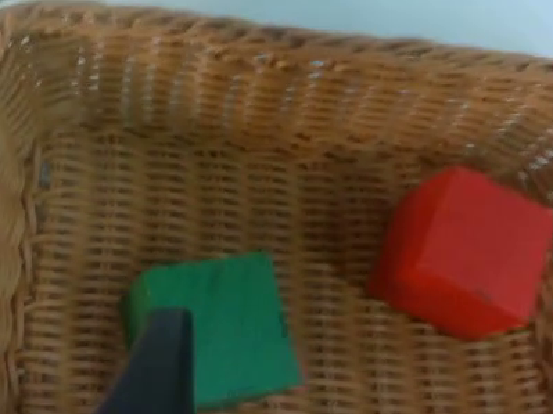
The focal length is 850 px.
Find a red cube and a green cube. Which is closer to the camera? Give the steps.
Red cube: pixel (462, 261), depth ~ 32.8 cm
Green cube: pixel (244, 355), depth ~ 29.5 cm
Compare the depths: 29.5 < 32.8
Closer to the camera: green cube
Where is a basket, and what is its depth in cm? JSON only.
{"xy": [124, 140], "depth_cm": 37.3}
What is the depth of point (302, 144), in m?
0.39
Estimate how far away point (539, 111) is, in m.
0.38
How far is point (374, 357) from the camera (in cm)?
36.0
